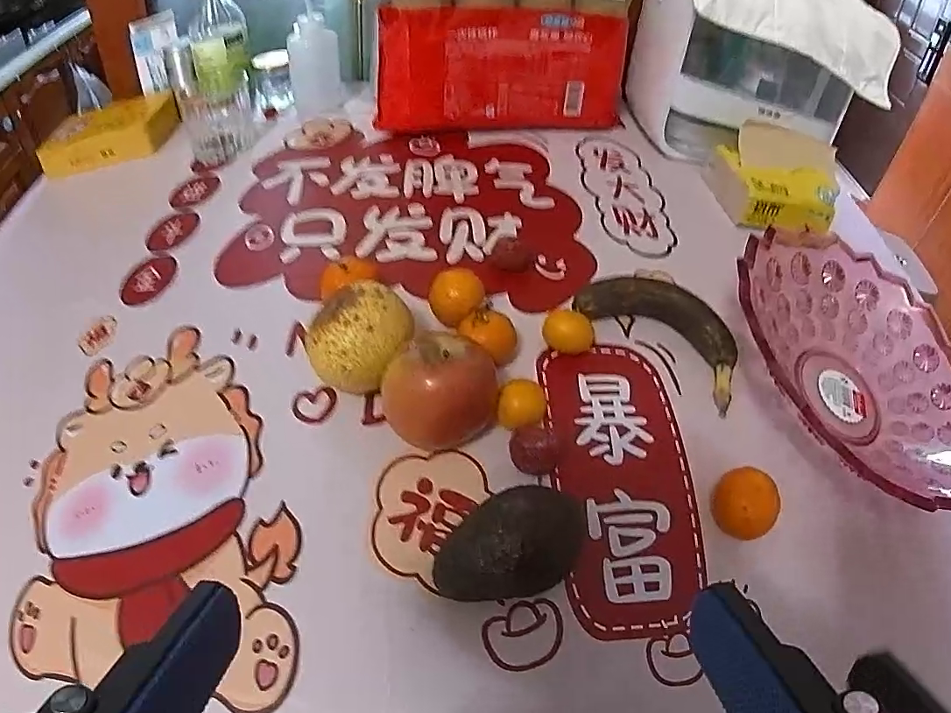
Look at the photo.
Question: Does the red apple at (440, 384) have a width smaller than 5 cm?
Answer: No.

Question: If the red apple were picked up and set down at the brown banana, which way would it have moved across the image: left or right?
Answer: Right.

